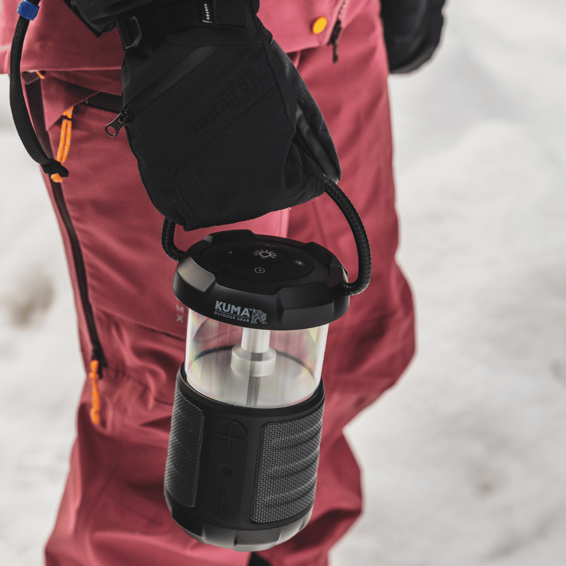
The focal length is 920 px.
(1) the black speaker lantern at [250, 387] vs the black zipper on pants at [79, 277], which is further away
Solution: That would be the black zipper on pants.
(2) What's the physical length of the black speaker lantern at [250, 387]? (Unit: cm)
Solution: close to 18.8 cm
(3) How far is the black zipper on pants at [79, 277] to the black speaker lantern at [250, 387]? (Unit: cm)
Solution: Somewhere around 19.5 cm.
